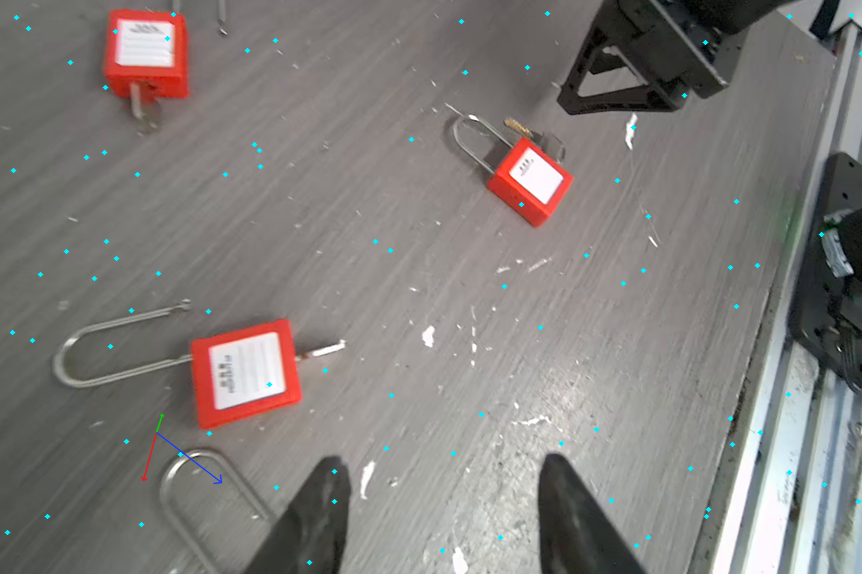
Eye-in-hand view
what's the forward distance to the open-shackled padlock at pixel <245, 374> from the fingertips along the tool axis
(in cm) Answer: 10.7
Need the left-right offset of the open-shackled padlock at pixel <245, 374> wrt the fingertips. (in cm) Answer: 8.9 left
